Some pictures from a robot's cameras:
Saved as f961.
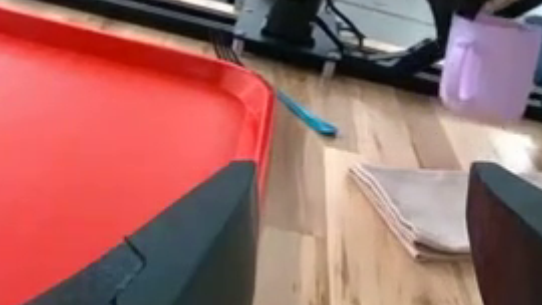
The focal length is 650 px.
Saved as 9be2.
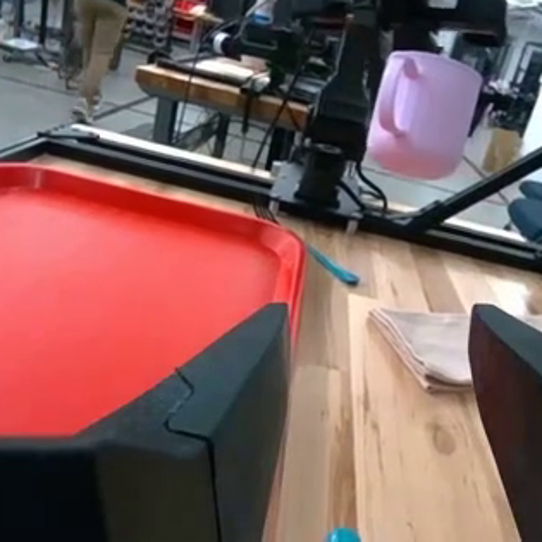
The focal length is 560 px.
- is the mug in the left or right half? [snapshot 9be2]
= right
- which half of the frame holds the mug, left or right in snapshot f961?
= right
